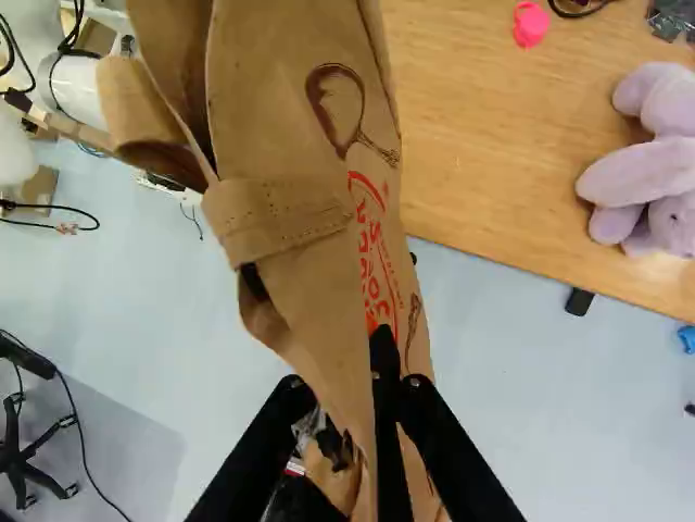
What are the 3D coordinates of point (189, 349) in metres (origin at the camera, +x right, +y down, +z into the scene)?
(-0.816, 0.379, 1.261)

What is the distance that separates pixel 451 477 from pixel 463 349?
1.106 metres

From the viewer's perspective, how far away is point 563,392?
3.352ft

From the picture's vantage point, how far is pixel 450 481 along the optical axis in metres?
0.092

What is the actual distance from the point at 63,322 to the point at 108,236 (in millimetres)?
533

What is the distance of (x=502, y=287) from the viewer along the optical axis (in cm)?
107.4

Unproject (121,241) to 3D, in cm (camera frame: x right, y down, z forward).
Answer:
(-122.7, -15.5, 133.6)

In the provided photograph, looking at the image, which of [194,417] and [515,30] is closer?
[515,30]

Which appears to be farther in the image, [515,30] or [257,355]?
[257,355]

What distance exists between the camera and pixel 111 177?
1.363m

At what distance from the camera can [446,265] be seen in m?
1.111

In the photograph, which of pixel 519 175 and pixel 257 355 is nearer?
pixel 519 175

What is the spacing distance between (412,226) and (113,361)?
1.683 m

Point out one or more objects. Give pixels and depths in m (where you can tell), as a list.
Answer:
- bag (289, 185)
- tabletop (477, 140): 0.450 m

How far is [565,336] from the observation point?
3.376 ft

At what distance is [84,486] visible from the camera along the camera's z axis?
130.9 centimetres

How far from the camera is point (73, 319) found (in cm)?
135.0

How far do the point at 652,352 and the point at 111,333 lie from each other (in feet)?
8.031
